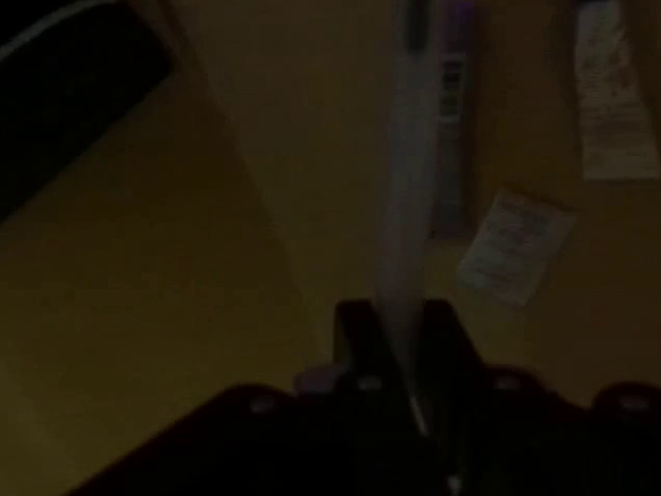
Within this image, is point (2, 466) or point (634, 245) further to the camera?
point (2, 466)

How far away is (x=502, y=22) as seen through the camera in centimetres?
29.3

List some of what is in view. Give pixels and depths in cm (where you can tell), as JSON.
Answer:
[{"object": "black pouch", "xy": [41, 129], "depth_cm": 27.7}, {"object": "purple-ended tube", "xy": [450, 150], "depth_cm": 30.5}, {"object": "pen", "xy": [408, 165]}, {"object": "flat packet", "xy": [516, 246], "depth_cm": 32.6}, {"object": "dark-capped tube", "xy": [617, 103], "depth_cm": 29.7}]

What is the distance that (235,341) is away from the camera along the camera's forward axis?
1.227 ft

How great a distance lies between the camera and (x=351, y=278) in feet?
1.142

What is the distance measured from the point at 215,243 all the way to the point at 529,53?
157 millimetres

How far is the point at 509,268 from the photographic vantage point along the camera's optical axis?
33.0cm

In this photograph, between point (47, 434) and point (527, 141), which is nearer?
point (527, 141)

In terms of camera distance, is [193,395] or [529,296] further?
[193,395]

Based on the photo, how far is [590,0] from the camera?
0.921ft

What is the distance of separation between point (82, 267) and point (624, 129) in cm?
25.1

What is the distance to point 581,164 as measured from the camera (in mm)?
309

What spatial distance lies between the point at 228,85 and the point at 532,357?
179mm

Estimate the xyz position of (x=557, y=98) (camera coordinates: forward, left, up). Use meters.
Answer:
(0.301, -0.085, 0.056)

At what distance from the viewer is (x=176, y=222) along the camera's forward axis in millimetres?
353

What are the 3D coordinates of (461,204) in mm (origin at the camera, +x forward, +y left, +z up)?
(320, -53, 18)

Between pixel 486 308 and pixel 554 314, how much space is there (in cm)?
2.8

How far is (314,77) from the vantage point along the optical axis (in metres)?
0.315
